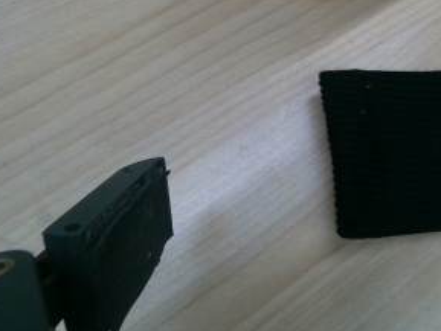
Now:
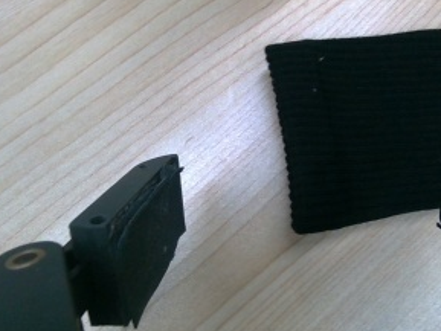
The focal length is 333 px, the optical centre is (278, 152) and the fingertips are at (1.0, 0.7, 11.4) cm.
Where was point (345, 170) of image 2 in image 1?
[387, 185]
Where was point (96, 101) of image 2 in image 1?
[164, 107]
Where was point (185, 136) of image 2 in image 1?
[239, 145]
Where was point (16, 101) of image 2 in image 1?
[94, 101]
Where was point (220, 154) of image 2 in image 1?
[270, 164]
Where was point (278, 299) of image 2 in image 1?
[315, 304]
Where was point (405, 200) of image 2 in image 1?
[437, 219]
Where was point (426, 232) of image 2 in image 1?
out of view
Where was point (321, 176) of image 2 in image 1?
[365, 188]
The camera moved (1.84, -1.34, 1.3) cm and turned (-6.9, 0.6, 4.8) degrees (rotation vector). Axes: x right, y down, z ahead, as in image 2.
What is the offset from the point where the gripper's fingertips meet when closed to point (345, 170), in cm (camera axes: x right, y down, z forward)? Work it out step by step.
Same point in image 1: (387, 185)
Lens distortion: small
With the camera's turn undone = (387, 185) rotated by (6.9, -0.6, -4.8) degrees = (384, 136)
Disparity in x = 384 - 345 = 39 px
Pixels from centre = 384 - 278 = 106 px
Depth = (focal length * move right - pixels from centre * move ahead) / disparity = (333 * 1.84 - 106 * 1.3) / 39 = (612.72 - 137.8) / 39 = 474.92 / 39 = 12.2 cm
Right of the camera = (x - centre x) * depth / focal length = (345 - 278) * 12.2 / 333 = 2.5 cm
Down from the camera = (y - centre y) * depth / focal length = (170 - 152) * 12.2 / 333 = 0.7 cm
Offset = (right, down, depth) - fingertips = (2.5, 0.7, 12.2) - (1.0, 0.7, 11.4) = (1.5, 0.0, 0.8) cm
Between the fingers? maybe
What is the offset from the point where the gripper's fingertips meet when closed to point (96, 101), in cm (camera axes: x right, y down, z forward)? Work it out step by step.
Same point in image 1: (164, 107)
Lens distortion: small
With the camera's turn undone = (164, 107) rotated by (6.9, -0.6, -4.8) degrees = (152, 75)
Disparity in x = 152 - 96 = 56 px
Pixels from centre = 152 - 278 = -126 px
Depth = (focal length * move right - pixels from centre * move ahead) / disparity = (333 * 1.84 - (-126) * 1.3) / 56 = (612.72 - (-163.8)) / 56 = 776.52 / 56 = 13.9 cm
Right of the camera = (x - centre x) * depth / focal length = (96 - 278) * 13.9 / 333 = -7.6 cm
Down from the camera = (y - centre y) * depth / focal length = (101 - 152) * 13.9 / 333 = -2.1 cm
Offset = (right, down, depth) - fingertips = (-7.6, -2.1, 13.9) - (1.0, 0.7, 11.4) = (-8.6, -2.8, 2.5) cm
Between the fingers? no
